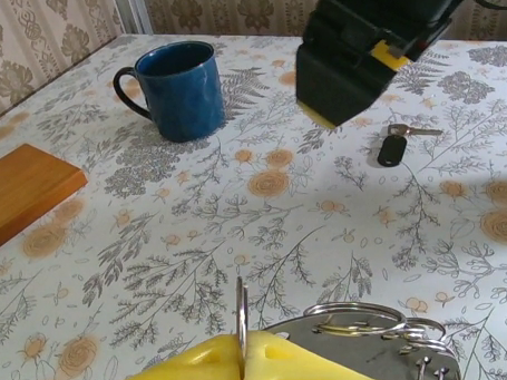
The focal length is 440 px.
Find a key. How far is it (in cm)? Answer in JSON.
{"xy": [403, 129], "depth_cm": 44.6}
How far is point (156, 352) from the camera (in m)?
0.300
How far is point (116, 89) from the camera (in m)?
0.500
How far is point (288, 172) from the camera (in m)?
0.427
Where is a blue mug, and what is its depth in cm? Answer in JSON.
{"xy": [178, 76], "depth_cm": 43.9}
